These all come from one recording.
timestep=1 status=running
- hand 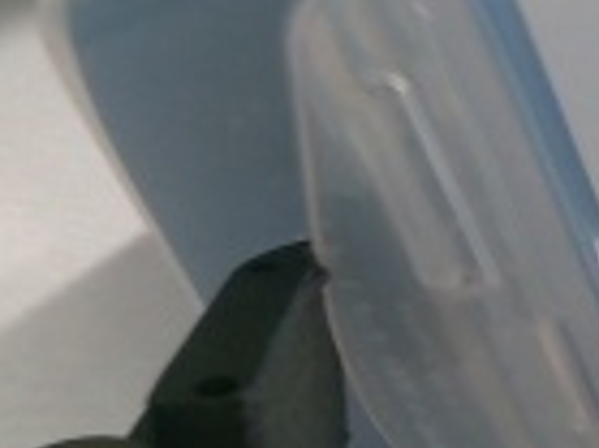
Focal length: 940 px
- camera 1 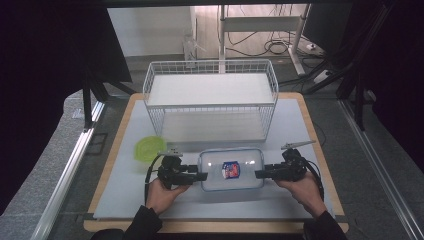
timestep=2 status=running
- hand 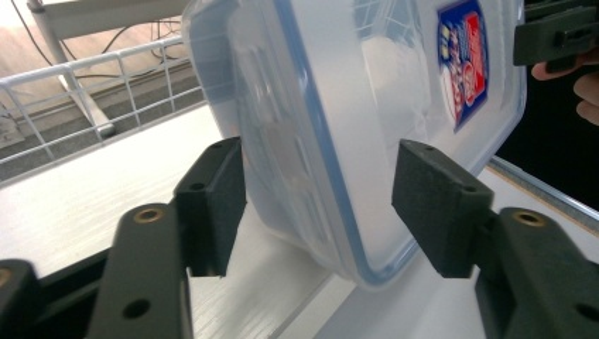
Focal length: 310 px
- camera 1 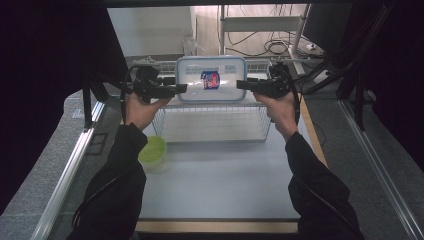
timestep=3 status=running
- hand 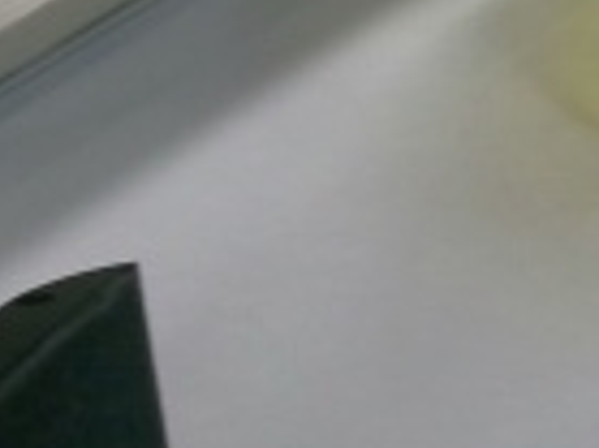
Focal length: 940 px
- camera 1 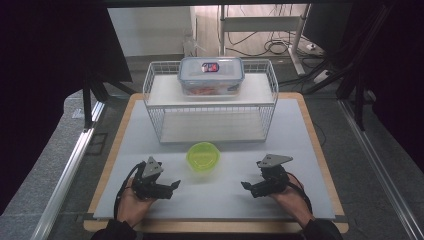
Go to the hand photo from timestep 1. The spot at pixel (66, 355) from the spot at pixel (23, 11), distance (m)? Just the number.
0.077
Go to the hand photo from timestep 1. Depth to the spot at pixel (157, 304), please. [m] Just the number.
0.169
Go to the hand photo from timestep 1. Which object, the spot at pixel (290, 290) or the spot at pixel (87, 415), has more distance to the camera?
spot at pixel (87, 415)
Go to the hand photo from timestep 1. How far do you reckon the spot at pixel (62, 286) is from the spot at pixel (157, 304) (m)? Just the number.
0.015
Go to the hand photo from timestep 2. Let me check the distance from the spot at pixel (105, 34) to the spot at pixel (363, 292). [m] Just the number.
2.047
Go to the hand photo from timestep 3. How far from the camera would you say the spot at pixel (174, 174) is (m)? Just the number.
0.198
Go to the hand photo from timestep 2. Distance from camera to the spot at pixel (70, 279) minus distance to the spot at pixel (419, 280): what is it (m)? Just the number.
-0.308
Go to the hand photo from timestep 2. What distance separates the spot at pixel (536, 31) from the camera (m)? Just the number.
0.170
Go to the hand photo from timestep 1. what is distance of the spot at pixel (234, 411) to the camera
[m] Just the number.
0.079
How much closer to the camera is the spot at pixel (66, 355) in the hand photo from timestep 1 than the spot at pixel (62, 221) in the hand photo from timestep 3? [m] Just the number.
0.039
